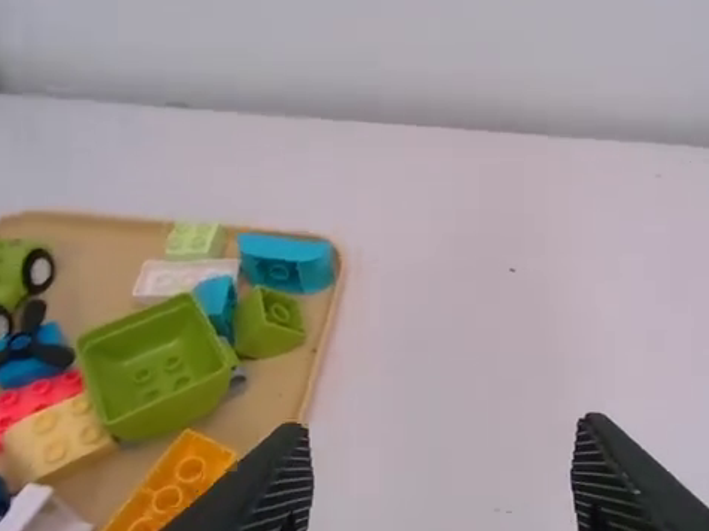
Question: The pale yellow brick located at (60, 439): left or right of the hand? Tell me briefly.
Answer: It's left for the pale yellow brick located at (60, 439).

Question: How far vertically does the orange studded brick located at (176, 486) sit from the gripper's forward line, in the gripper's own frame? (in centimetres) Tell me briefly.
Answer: 15.7 cm down relative to the gripper axis.

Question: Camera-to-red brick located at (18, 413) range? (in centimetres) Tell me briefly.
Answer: Roughly 31.1 cm.

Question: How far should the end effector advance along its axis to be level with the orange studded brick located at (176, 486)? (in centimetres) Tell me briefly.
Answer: 12.7 cm.

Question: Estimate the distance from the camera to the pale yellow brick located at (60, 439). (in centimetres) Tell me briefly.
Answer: 29.1 cm, roughly.

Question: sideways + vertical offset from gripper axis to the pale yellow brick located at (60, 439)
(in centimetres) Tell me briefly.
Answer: Shift 19.2 cm left and 14.6 cm down.

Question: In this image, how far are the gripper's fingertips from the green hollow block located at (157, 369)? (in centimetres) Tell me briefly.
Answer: I'd put it at 28.5 cm.

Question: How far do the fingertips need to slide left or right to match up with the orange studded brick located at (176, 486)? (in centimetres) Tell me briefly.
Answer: Probably 12.8 cm left.

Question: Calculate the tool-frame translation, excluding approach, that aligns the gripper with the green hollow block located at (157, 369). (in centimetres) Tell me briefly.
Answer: Move 16.0 cm left and 13.7 cm down.

